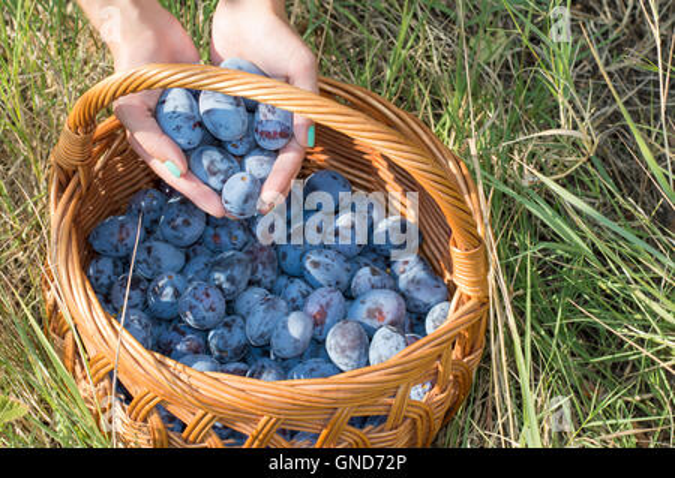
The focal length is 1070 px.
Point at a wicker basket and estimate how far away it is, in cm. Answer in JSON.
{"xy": [254, 400], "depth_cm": 71.9}
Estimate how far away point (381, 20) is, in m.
1.102
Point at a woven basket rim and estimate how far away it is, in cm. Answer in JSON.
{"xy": [318, 113], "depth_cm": 71.4}
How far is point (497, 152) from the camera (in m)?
0.941
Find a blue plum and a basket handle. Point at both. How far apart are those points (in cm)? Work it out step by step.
Blue plum: pixel (180, 117), depth ≈ 82.7 cm
Basket handle: pixel (288, 101), depth ≈ 71.2 cm
Gap across the image ≈ 8.9 cm
Depth gap = 82.7 − 71.2 = 11.5 cm
Distance = √(gap across the image² + depth gap²) = √(8.9² + 11.5²) = 14.5 cm
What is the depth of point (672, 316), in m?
0.819
